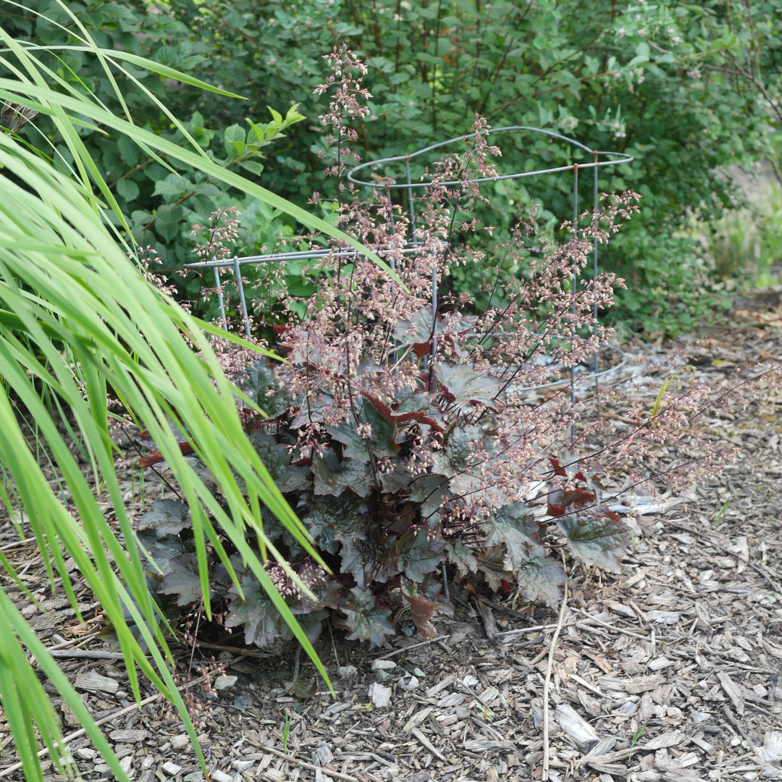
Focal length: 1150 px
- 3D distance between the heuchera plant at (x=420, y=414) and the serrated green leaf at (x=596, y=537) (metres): 0.27
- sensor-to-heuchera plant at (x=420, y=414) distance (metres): 1.17
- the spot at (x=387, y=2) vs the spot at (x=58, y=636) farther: spot at (x=387, y=2)
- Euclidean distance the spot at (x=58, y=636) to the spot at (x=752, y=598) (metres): 0.79
